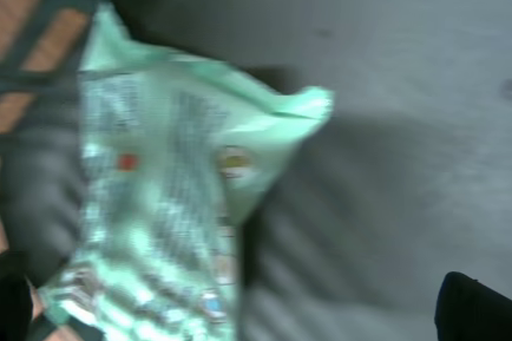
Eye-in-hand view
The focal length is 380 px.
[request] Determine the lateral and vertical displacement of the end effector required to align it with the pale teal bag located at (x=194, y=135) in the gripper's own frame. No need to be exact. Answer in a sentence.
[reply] To face the pale teal bag located at (x=194, y=135) head-on, the hand should translate 1 cm left and 3 cm up.
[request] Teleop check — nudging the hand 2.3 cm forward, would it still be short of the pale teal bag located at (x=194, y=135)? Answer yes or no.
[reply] yes
